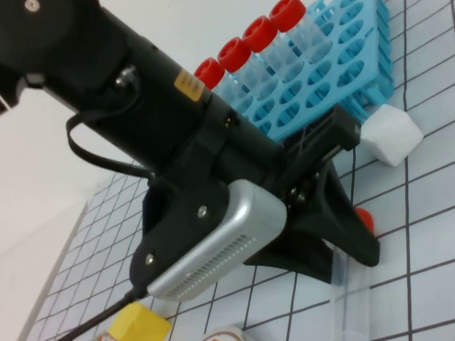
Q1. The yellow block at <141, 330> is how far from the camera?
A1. about 47.0 cm

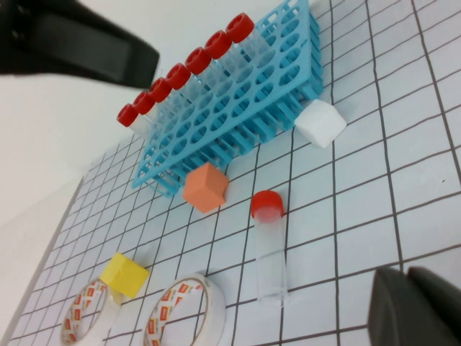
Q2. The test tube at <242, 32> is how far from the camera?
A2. about 45.2 cm

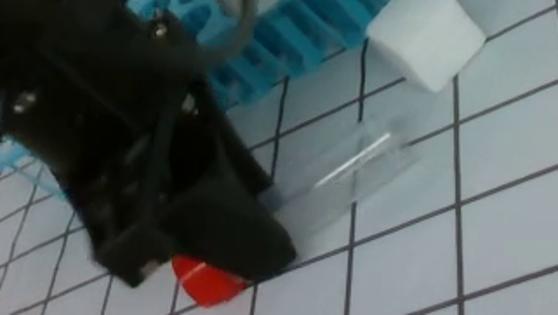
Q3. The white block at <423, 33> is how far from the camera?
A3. about 40.7 cm

